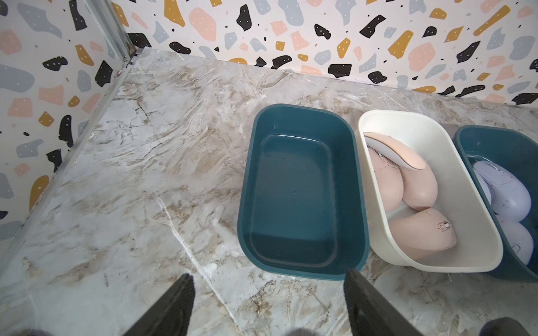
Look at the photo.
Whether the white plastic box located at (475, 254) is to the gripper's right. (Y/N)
Y
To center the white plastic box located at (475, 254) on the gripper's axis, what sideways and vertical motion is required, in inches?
right 11.3, down 4.7
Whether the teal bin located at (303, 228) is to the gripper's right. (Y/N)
Y
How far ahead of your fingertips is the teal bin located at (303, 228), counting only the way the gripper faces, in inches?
6.4
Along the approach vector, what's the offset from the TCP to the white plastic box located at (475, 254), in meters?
0.120
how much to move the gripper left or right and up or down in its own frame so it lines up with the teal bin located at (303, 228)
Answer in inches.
right 2.3, down 4.4
